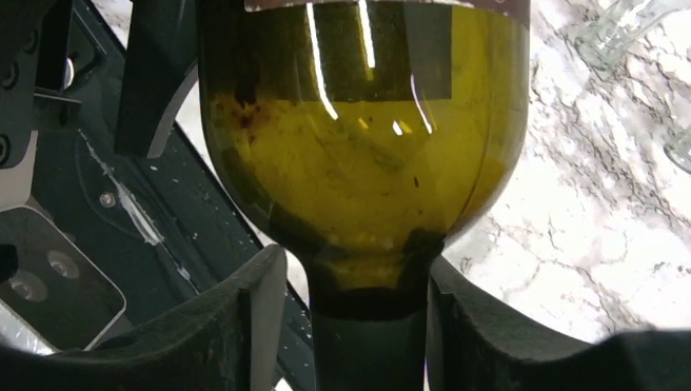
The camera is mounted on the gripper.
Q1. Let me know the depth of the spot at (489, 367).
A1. 0.059 meters or so.

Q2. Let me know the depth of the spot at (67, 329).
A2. 0.117 meters or so.

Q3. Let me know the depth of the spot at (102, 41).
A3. 0.343 meters or so.

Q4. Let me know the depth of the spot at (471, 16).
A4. 0.087 meters or so.

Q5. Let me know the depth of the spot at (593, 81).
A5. 0.321 meters or so.

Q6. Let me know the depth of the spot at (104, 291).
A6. 0.138 meters or so.

